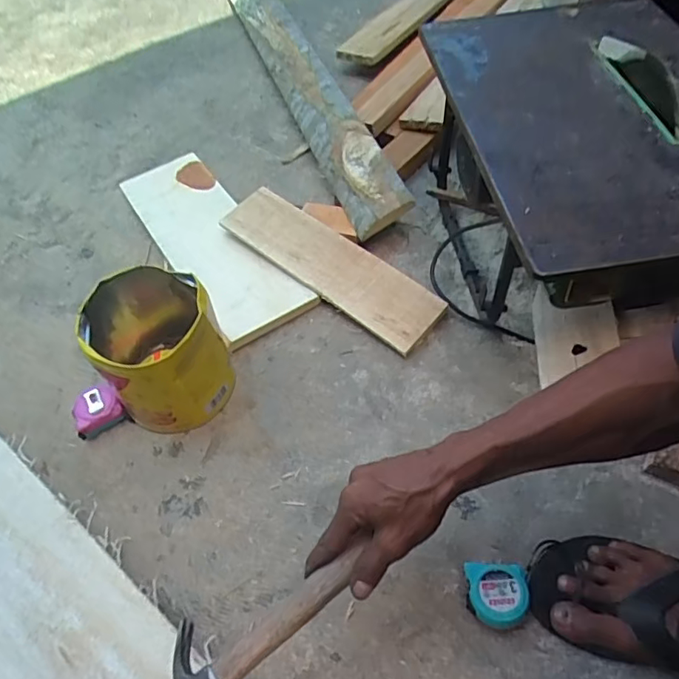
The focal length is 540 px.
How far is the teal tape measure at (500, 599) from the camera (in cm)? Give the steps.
Endpoints: (496, 563), (496, 629)
True span ≈ 6.6 cm
Span in pixels = 629 - 563 = 66 px
Depth = focal length · true span / span in pixels = 540 · 6.6 / 66 = 54.0 cm
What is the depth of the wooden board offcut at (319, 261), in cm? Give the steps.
Endpoints: (243, 200), (428, 332)
True span ≈ 33.9 cm
Span in pixels = √((428 - 243)² + (332 - 200)²) = 227 px
Depth = focal length · true span / span in pixels = 540 · 33.9 / 227 = 80.6 cm
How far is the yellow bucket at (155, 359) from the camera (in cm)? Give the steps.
Endpoints: (123, 270), (186, 431)
True span ≈ 21.8 cm
Span in pixels = √((186 - 123)² + (431 - 270)²) = 173 px
Depth = focal length · true span / span in pixels = 540 · 21.8 / 173 = 68.0 cm
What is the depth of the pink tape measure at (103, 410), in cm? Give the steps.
Endpoints: (75, 428), (122, 404)
True span ≈ 6.9 cm
Span in pixels = √((122 - 75)² + (428 - 404)²) = 53 px
Depth = focal length · true span / span in pixels = 540 · 6.9 / 53 = 70.3 cm
